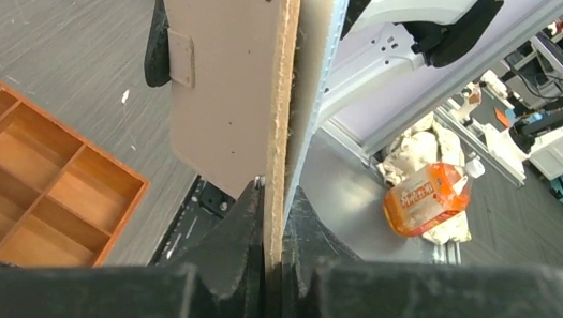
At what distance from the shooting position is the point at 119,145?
0.624 m

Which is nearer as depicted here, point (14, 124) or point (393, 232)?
point (14, 124)

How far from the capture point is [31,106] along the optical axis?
513 mm

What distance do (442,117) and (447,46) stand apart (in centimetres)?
87.8

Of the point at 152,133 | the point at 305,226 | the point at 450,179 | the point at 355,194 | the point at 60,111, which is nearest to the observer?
the point at 305,226

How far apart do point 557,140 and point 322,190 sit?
14.036ft

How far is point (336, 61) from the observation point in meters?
0.601

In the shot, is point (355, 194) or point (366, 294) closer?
point (366, 294)

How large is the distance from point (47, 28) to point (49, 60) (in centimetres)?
6.3

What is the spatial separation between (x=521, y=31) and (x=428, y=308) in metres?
0.883

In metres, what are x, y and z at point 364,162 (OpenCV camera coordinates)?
(0.176, 0.006, 0.993)

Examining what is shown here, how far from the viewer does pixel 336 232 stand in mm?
809

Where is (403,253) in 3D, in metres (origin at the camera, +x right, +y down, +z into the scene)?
(0.234, 0.180, 0.900)

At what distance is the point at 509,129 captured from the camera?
1.500 metres

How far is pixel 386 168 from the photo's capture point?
0.999m

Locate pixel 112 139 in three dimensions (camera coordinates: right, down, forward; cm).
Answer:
(-22.7, -2.6, 62.0)

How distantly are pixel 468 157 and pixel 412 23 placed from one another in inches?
36.78

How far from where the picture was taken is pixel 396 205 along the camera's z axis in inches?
35.91

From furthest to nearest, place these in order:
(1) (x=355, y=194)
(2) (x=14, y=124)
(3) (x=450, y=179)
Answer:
(1) (x=355, y=194)
(3) (x=450, y=179)
(2) (x=14, y=124)

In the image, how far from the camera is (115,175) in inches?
21.81

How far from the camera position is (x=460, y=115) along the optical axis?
4.730 feet

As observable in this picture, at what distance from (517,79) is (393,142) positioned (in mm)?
298
